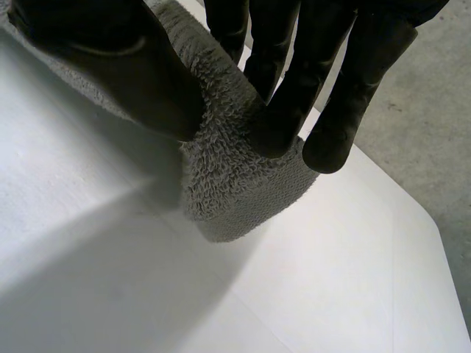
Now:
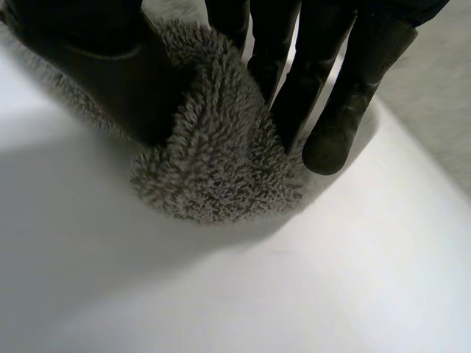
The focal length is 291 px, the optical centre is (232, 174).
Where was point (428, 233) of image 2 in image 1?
[314, 196]
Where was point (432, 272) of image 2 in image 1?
[305, 224]
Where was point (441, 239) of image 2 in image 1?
[328, 200]
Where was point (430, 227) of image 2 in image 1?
[319, 191]
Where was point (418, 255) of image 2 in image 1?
[293, 212]
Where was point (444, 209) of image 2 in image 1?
[345, 177]
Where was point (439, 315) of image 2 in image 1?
[302, 253]
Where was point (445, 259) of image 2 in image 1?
[326, 215]
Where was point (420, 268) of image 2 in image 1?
[292, 221]
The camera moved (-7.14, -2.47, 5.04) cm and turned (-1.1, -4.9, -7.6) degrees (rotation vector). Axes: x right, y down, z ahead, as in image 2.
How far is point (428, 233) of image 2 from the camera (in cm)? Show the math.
In image 1: (314, 196)
Lens distortion: small
Corrected for the turn = (314, 196) rotated by (1.1, 4.9, 7.6) degrees = (338, 204)
Disparity in x = 338 - 428 = -90 px
Pixels from centre = 338 - 232 = 106 px
Depth = (focal length * move right - pixels from centre * move ahead) / disparity = (291 * (-7.14) - 106 * 5.04) / (-90) = (-2077.74 - 534.24) / (-90) = -2611.98 / (-90) = 29.0 cm
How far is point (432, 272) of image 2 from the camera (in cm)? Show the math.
In image 1: (305, 224)
Lens distortion: small
Corrected for the turn = (305, 224) rotated by (1.1, 4.9, 7.6) degrees = (325, 231)
Disparity in x = 325 - 432 = -107 px
Pixels from centre = 325 - 232 = 93 px
Depth = (focal length * move right - pixels from centre * move ahead) / disparity = (291 * (-7.14) - 93 * 5.04) / (-107) = (-2077.74 - 468.72) / (-107) = -2546.46 / (-107) = 23.8 cm
